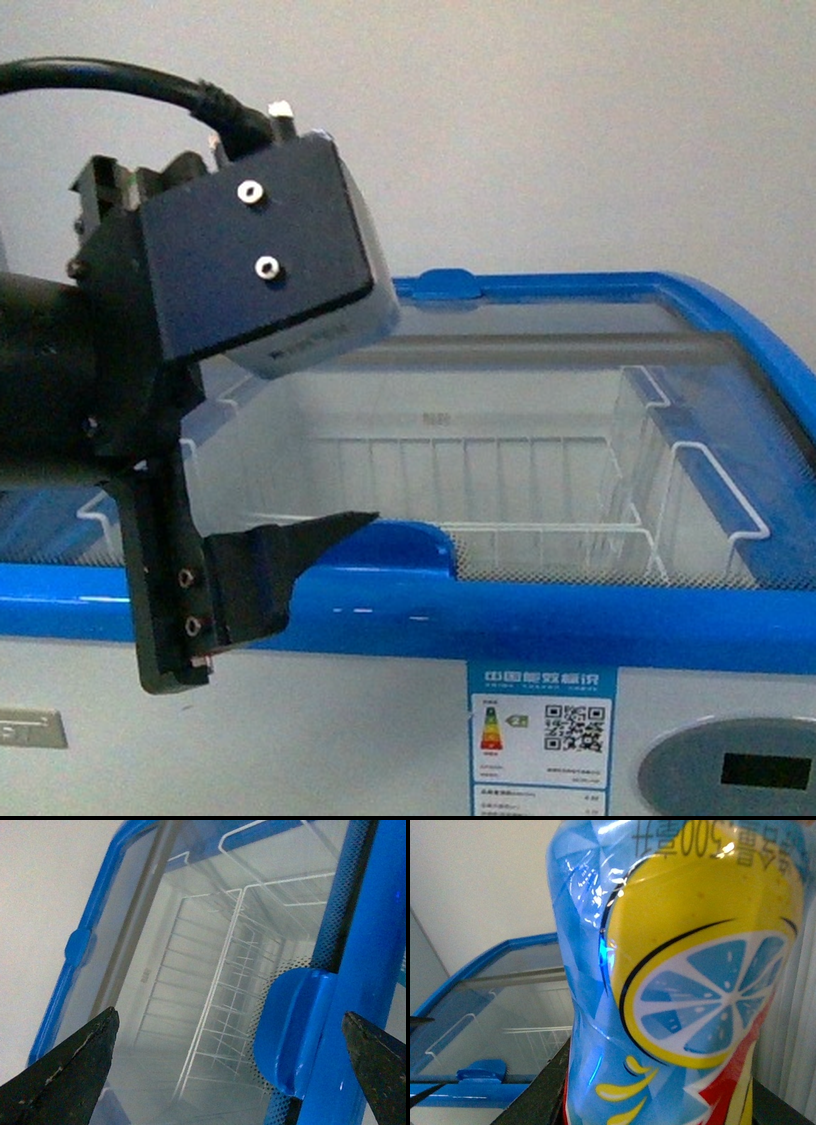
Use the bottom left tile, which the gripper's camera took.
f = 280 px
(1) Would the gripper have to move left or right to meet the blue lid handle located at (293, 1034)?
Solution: right
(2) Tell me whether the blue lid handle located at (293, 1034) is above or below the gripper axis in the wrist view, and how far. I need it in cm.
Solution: down: 4.9 centimetres
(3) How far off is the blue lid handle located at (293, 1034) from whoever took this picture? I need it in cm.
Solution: 16.2 centimetres
